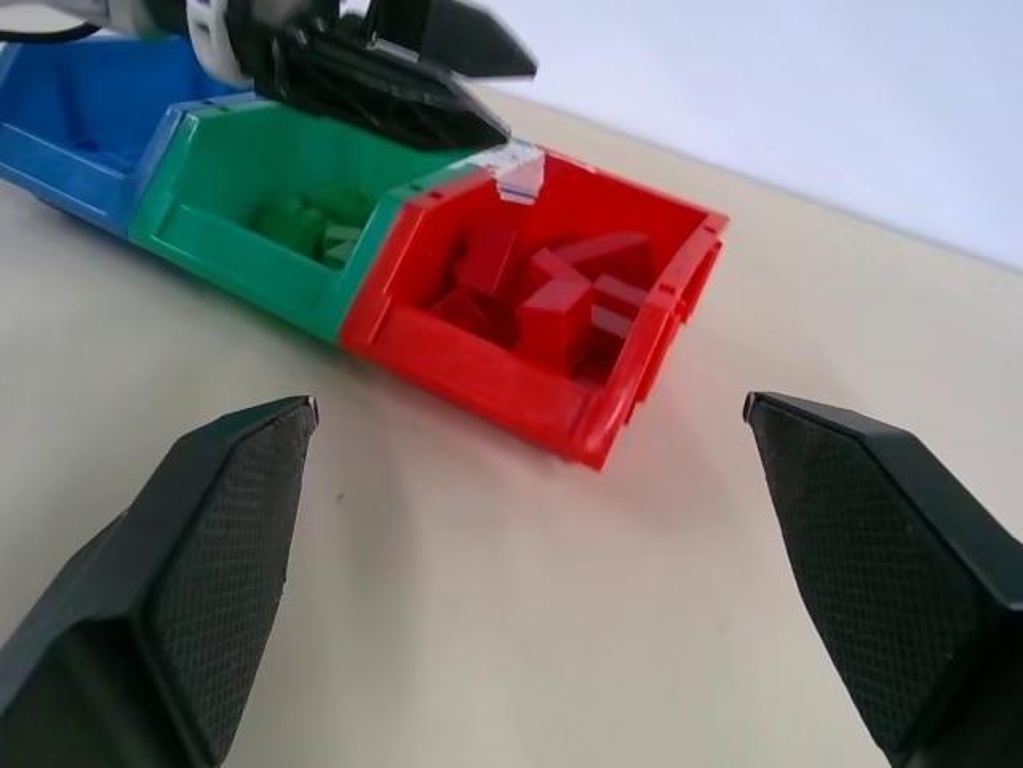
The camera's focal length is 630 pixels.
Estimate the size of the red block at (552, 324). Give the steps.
Physical size ≈ 3.9 cm
Opposite edges: (548, 367), (557, 281)
Size in the image = √((557 - 548)² + (367 - 281)²) = 86 px
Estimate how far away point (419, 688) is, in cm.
17.8
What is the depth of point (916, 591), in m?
0.064
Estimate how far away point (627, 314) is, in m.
0.300
